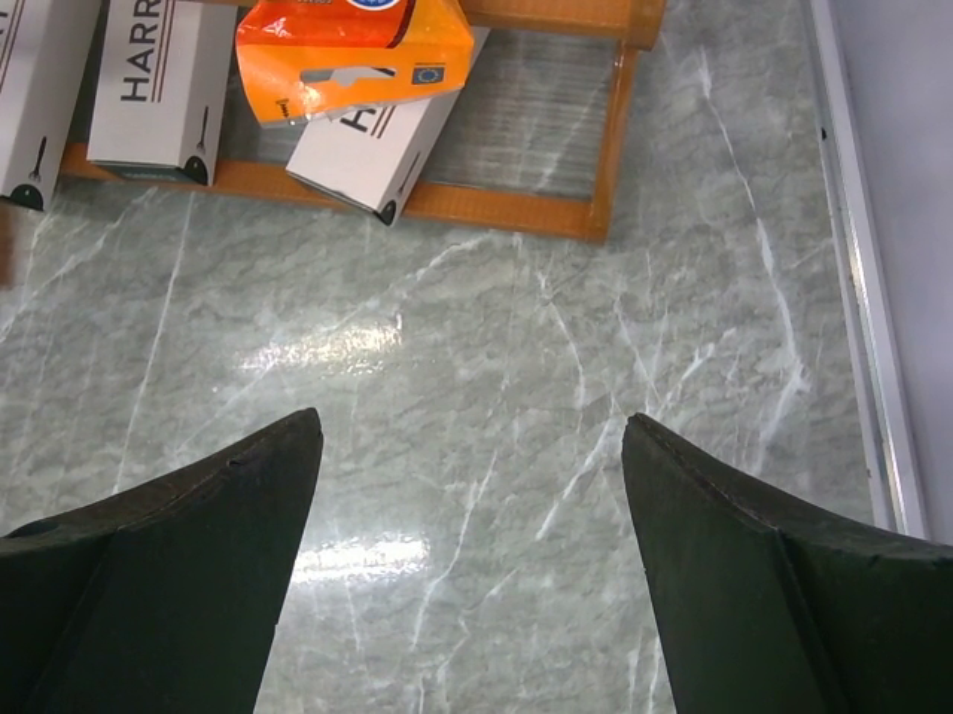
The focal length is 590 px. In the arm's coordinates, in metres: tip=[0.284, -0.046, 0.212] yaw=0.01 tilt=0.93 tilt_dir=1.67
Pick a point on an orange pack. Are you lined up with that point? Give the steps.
Orange pack: at (313, 55)
Where the gripper would land if lowered straight down: (526, 403)
Gap right in the image ≈ -0.049 m
Gap up in the image ≈ 0.108 m
Image right, in the arm's axes = (cos(yaw), sin(yaw)) = (cos(0.01), sin(0.01)) = (1.000, 0.010)
Image up, in the arm's axes = (-sin(yaw), cos(yaw)) = (-0.010, 1.000)
Move = gap right × image right + gap up × image up = -0.049 × (1.000, 0.010) + 0.108 × (-0.010, 1.000) = (-0.050, 0.108) m
Goal = tip + move = (0.284, -0.046) + (-0.050, 0.108) = (0.234, 0.062) m
Length of the move = √((-0.050)² + 0.108²) = 0.119 m
Lined up (within 0.02 m)? 0.119 ≥ 0.02, so no
